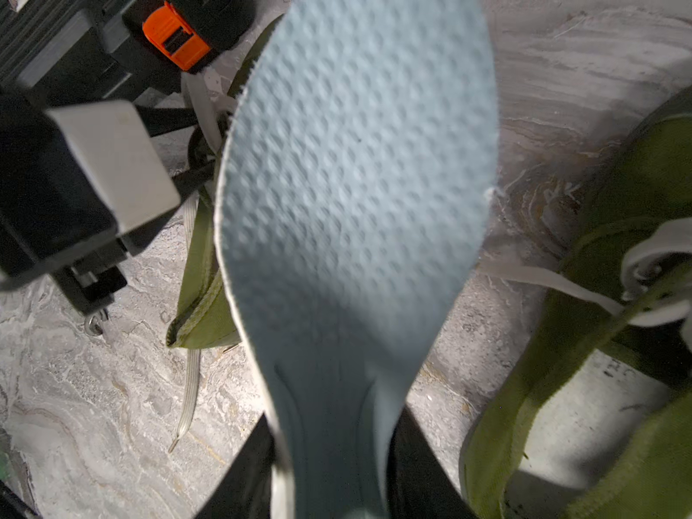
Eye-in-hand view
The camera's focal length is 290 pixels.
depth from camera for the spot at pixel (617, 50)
approx. 18.9 cm
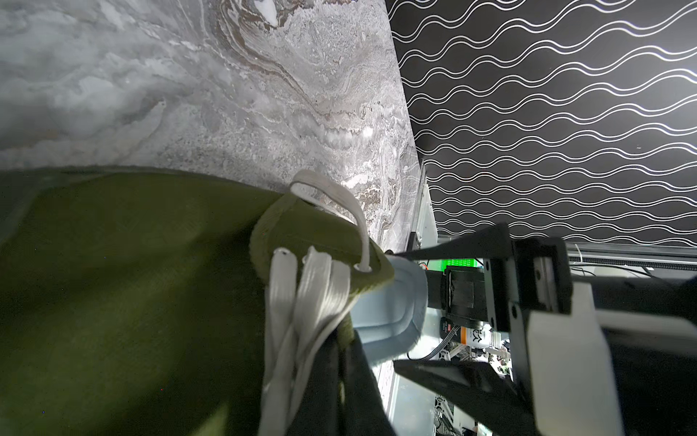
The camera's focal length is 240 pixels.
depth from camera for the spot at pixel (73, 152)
approx. 8.8 cm
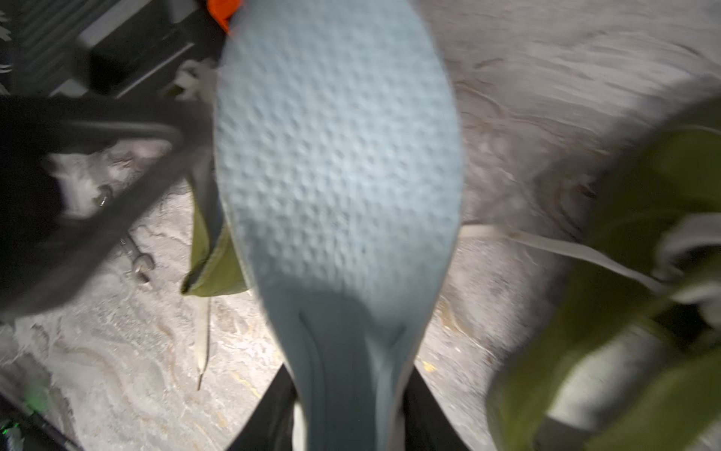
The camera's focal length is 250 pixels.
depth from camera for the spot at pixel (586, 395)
approx. 18.1 cm
